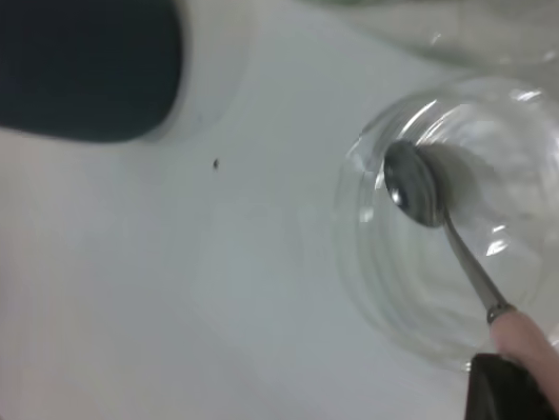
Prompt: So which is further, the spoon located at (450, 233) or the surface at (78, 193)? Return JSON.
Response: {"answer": "surface at (78, 193)"}

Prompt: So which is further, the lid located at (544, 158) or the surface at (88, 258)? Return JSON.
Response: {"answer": "surface at (88, 258)"}

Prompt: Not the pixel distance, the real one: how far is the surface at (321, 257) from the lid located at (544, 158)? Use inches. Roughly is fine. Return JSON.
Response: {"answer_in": 4}

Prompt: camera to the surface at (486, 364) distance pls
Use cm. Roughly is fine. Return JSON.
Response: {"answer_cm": 12}

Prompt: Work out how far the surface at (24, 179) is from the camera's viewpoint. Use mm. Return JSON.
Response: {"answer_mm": 504}

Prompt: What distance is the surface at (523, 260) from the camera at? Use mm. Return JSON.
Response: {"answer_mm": 178}

